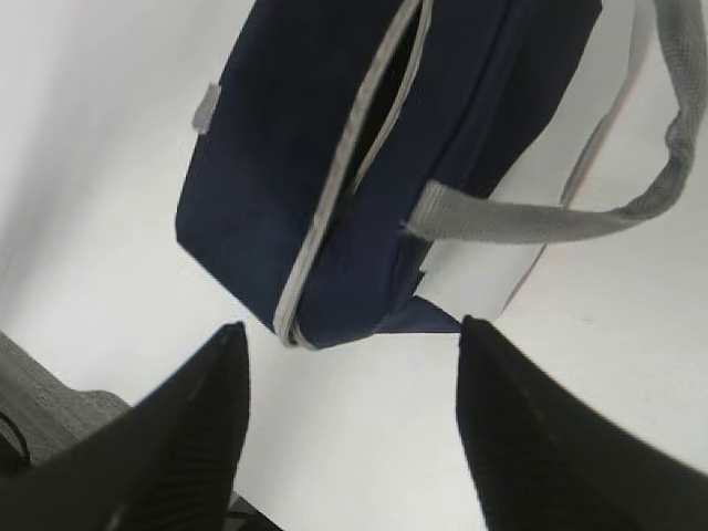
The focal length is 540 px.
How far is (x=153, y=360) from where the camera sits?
1.540 feet

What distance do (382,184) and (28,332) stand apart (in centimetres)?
49.0

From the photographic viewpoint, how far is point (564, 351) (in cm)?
34.4

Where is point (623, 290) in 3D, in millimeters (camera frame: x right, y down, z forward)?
(164, 28, 336)

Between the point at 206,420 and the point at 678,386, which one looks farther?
the point at 678,386

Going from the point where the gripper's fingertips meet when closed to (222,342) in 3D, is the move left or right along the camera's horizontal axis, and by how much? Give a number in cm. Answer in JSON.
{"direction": "left", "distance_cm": 2.5}

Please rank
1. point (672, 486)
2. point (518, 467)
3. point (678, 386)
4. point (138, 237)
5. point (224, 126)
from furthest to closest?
point (138, 237) > point (678, 386) > point (224, 126) > point (518, 467) > point (672, 486)

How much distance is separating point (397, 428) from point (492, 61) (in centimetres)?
27.7

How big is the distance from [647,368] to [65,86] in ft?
1.88

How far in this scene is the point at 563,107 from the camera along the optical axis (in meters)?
0.36

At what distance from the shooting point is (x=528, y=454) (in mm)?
78

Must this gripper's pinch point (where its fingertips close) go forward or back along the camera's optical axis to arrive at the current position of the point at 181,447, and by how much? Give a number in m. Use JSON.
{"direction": "back", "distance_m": 0.043}

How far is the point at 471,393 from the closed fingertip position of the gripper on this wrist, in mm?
28

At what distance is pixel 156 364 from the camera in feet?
1.53

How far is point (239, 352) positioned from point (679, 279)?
0.30m

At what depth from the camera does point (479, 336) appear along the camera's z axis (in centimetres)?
10.7

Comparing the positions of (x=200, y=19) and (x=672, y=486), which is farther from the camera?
(x=200, y=19)

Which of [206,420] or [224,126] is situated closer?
[206,420]

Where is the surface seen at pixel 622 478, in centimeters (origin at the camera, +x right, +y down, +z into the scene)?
(3.1, 2.8, 6.5)

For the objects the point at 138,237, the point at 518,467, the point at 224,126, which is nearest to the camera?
the point at 518,467

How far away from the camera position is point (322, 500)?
393 mm

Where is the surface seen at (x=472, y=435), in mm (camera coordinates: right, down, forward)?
(23, 38, 108)

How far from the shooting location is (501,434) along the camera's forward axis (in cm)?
9.1

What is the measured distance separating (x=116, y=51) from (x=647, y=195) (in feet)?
1.59

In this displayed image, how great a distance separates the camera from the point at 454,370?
0.37 meters

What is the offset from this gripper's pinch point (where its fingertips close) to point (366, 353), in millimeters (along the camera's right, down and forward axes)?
(9, 53, 274)

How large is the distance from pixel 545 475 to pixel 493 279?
0.29 metres
